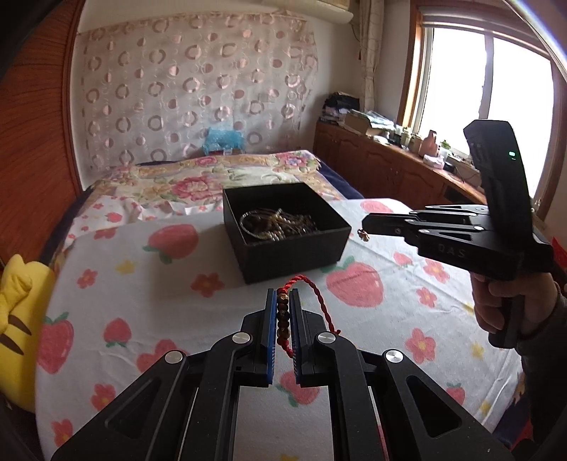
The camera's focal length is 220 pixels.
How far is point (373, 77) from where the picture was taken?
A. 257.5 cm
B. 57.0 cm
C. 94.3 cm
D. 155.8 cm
D
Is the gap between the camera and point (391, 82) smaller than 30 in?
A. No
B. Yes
A
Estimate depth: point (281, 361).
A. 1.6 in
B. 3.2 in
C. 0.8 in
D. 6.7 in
D
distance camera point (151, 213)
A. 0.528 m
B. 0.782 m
B
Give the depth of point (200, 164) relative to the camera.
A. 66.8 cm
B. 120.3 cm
B
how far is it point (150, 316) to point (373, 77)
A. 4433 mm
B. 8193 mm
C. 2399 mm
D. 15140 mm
C
